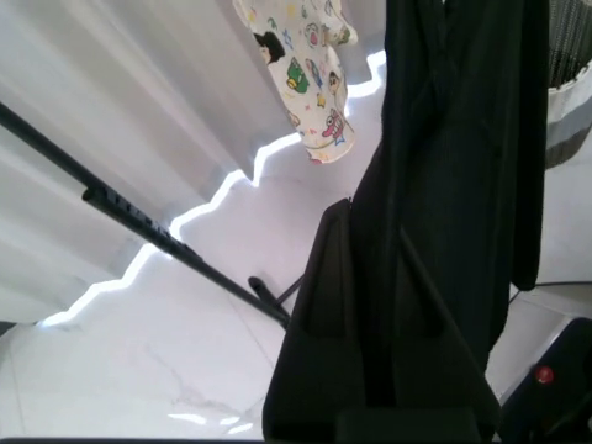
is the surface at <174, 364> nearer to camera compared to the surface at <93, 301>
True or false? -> true
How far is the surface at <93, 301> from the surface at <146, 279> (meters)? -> It comes to 0.21 meters.
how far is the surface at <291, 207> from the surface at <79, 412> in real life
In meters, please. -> Somewhere around 0.90 meters.
